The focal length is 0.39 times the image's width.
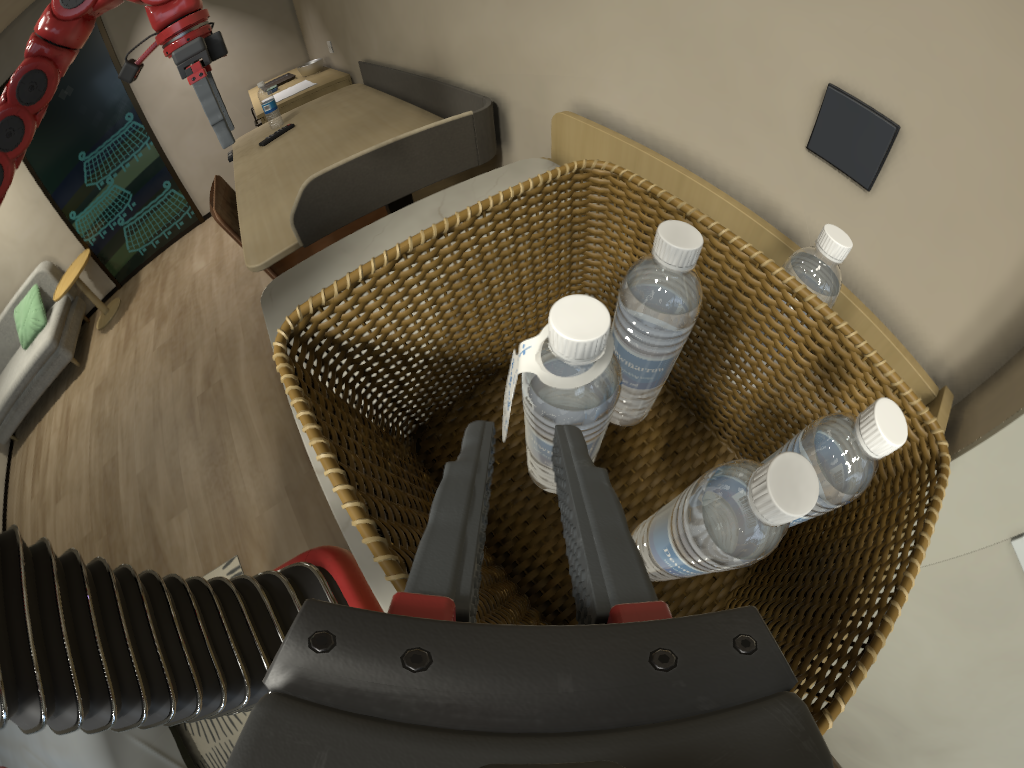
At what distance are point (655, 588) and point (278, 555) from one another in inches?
54.78

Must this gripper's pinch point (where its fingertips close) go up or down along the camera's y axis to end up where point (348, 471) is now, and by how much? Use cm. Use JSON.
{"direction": "down", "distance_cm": 2.6}

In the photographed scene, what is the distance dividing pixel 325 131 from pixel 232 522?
153.6cm

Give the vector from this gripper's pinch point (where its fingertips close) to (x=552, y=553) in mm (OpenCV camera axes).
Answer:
(34, 139, 188)

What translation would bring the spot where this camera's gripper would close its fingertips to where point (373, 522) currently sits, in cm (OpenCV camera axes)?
(-7.6, 4.7, 1.9)

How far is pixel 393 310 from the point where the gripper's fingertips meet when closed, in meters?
0.205

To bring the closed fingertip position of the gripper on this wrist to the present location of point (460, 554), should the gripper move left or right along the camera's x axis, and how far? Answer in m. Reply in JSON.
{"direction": "left", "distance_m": 0.017}

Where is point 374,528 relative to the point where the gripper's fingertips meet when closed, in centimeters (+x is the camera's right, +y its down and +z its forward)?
(-7.5, 5.0, 1.8)

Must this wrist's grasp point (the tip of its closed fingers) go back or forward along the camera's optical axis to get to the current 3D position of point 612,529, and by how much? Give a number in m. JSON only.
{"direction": "back", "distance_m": 0.071}

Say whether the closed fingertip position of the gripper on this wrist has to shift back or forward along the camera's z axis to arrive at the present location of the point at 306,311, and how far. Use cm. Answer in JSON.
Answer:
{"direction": "forward", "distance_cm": 9.8}

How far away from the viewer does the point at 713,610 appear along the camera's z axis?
0.307 m

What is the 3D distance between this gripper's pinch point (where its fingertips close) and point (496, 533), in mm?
236

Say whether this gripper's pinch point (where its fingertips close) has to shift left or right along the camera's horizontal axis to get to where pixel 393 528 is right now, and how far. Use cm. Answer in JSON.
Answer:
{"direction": "left", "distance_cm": 7.4}

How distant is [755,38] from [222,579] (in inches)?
55.90

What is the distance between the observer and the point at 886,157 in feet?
0.780

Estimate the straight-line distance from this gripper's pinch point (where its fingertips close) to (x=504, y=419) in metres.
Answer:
0.111

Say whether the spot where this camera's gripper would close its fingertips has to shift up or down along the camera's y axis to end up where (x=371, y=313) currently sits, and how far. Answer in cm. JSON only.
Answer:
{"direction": "up", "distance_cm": 8.2}

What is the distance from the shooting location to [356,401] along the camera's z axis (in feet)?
1.092

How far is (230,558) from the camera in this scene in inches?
46.12

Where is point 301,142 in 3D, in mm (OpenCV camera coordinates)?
(-741, -850, 1068)
